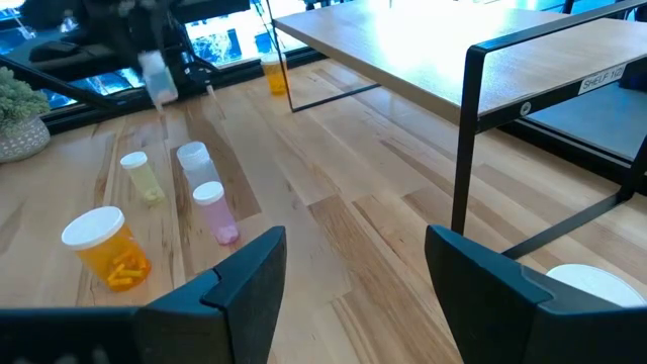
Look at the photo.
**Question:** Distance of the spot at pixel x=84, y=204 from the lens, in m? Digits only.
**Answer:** 0.41

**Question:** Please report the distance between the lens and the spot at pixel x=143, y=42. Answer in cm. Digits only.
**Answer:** 43

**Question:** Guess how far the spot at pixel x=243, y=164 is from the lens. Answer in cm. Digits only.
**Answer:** 44

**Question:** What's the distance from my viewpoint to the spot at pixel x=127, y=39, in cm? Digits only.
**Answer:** 42

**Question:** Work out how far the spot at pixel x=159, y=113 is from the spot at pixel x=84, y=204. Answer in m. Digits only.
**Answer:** 0.27

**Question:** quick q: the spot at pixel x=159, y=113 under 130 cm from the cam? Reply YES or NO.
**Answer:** YES

